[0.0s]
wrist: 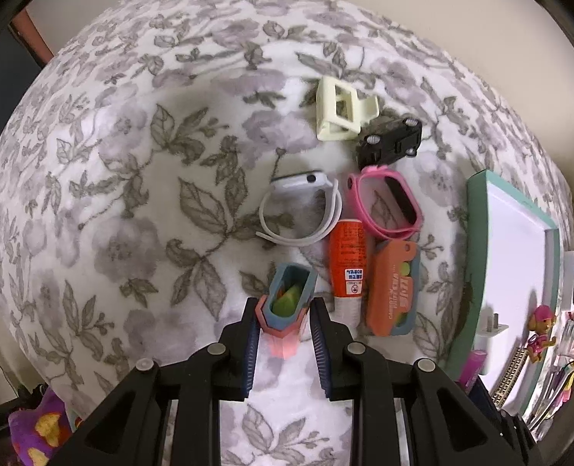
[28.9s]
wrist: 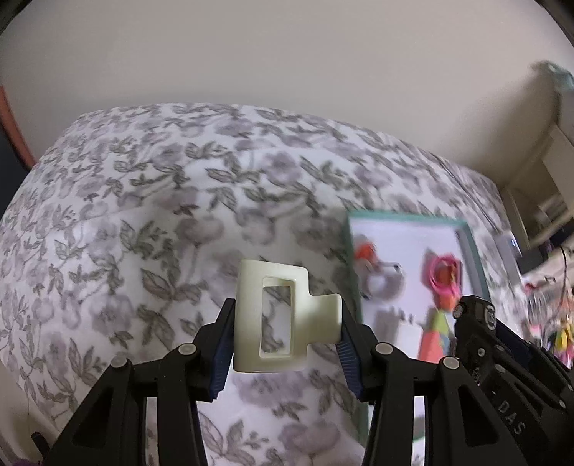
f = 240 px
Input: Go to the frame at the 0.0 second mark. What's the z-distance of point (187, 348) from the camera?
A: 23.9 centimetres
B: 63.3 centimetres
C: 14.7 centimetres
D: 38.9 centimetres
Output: C
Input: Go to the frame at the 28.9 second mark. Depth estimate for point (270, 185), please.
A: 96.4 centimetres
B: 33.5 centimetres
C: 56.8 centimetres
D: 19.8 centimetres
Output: B
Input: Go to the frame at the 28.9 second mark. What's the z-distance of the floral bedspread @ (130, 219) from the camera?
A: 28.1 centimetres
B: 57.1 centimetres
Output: A
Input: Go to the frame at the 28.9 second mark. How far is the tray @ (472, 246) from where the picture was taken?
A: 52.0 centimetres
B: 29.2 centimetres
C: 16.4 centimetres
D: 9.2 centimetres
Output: B
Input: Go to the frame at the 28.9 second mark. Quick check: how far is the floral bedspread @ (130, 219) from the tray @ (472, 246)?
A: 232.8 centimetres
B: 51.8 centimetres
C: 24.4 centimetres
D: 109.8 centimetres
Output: B
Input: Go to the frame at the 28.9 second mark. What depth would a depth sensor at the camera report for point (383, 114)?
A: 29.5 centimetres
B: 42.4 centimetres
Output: B
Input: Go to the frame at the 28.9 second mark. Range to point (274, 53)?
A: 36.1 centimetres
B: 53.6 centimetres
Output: A
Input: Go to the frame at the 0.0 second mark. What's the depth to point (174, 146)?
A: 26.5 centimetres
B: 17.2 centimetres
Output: B
